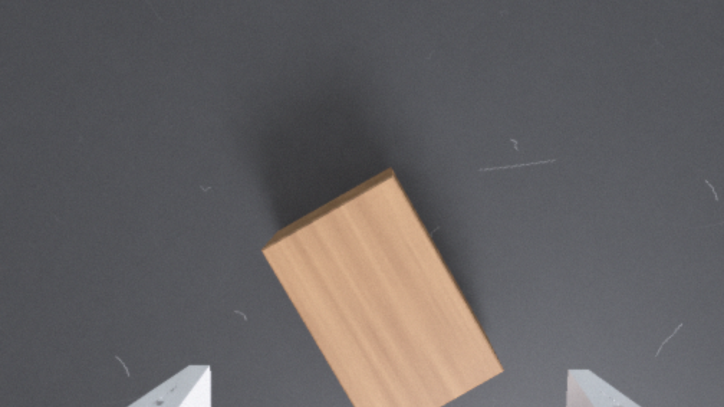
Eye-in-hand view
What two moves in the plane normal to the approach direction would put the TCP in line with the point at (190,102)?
2.6 inches left / 2.2 inches up
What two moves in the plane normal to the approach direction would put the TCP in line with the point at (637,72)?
3.2 inches right / 2.6 inches up
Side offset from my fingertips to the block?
0.1 inches left
